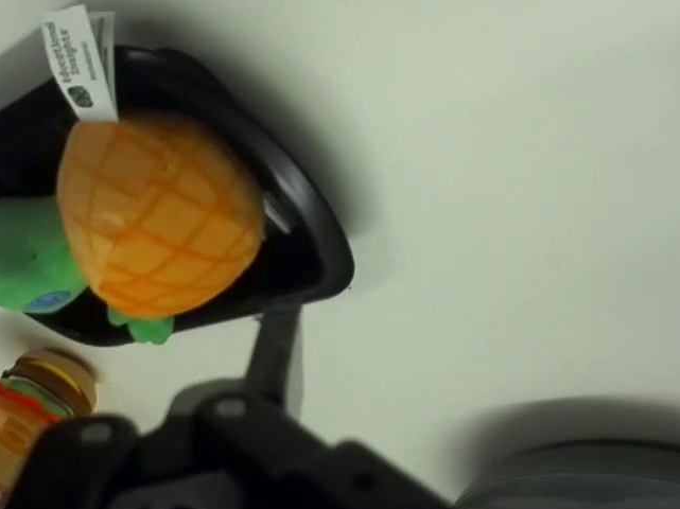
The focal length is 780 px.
### Tell me whether the large orange pineapple plush at column 157, row 192 needs to go down or up in the image to reach the green plush at column 25, row 271.
down

### Looking at the gripper camera image, is the large orange pineapple plush at column 157, row 192 narrower than 20 cm? Return a boolean.
true

### Across the image, toward the green plush at column 25, row 271, which way does the large orange pineapple plush at column 157, row 192 need to go? Left or right?
left

